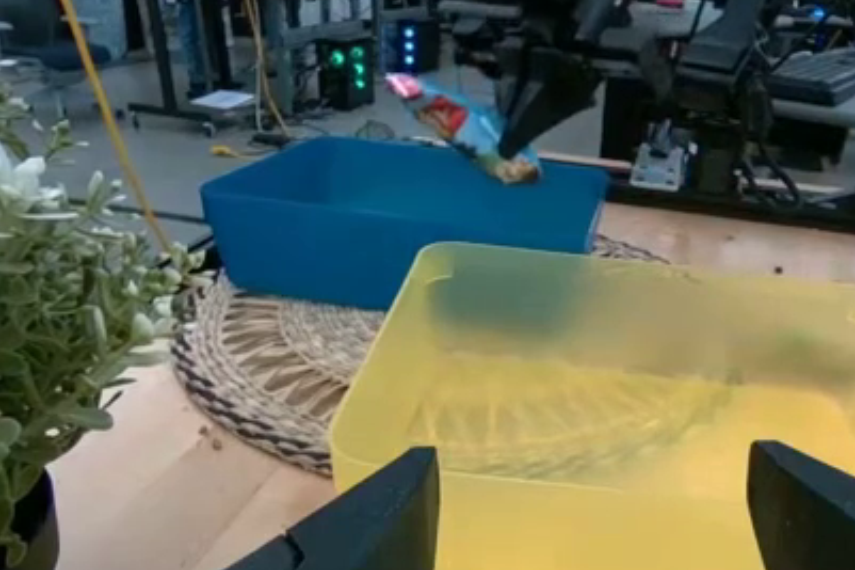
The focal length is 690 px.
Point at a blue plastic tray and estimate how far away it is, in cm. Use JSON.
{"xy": [329, 212], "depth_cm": 42.7}
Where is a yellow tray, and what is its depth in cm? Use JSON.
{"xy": [593, 376], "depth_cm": 41.1}
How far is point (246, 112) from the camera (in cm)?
440.0
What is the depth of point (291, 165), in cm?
54.9
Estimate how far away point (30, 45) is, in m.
4.258
